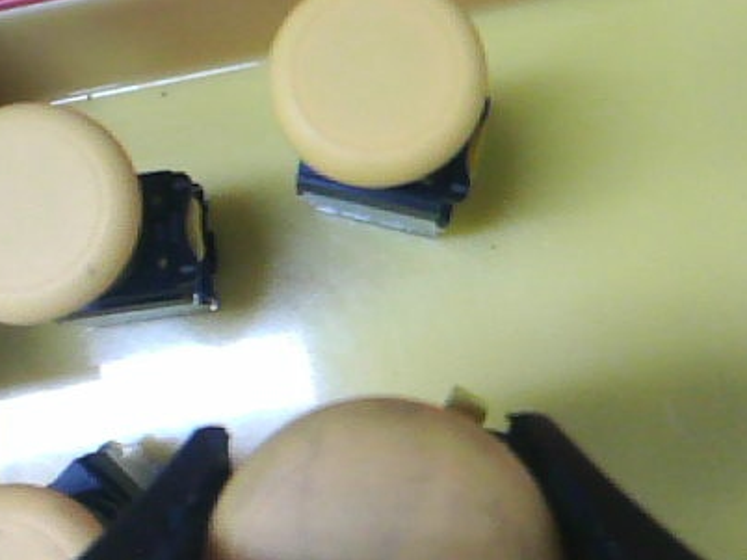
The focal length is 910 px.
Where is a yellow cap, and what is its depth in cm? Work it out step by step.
Location: (376, 58)
Opposite edges: (274, 93), (484, 63)
Span in the image = sqrt((484 - 274)^2 + (93 - 63)^2) = 212 px
True span: about 3.7 cm
Distance = focal length * true span / span in the image = 910 * 3.7 / 212 = 15.9 cm
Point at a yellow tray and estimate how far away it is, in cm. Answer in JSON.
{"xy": [697, 263], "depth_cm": 22.5}
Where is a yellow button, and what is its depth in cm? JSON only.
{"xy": [0, 544], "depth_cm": 14.9}
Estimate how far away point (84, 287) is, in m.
0.156
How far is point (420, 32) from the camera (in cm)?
15.9
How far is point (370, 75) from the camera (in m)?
0.158
